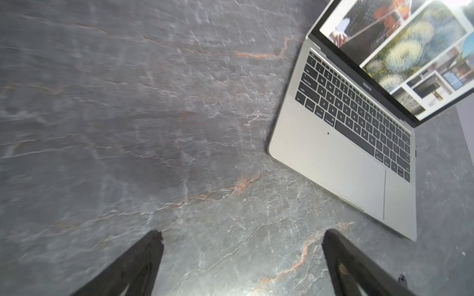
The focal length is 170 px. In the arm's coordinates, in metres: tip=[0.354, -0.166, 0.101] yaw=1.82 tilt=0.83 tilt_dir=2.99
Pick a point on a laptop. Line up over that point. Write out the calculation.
Laptop: pixel (384, 66)
Where the gripper would land: (205, 220)
Offset right in the picture ≈ 0.290 m
Offset up in the picture ≈ 0.230 m
Picture right, in the arm's axes = (cos(yaw), sin(yaw)) = (cos(1.82), sin(1.82)) = (-0.247, 0.969)
Picture up, in the arm's axes = (-sin(yaw), cos(yaw)) = (-0.969, -0.247)
Move = offset right * picture right + offset up * picture up = 0.290 * (-0.247, 0.969) + 0.230 * (-0.969, -0.247) = (-0.294, 0.224) m
Goal = tip + move = (0.354, -0.166) + (-0.294, 0.224) = (0.060, 0.058) m
Length of the move = sqrt((-0.294)^2 + 0.224^2) = 0.370 m
Lined up already (within 0.02 m)? 0.370 >= 0.02, so no
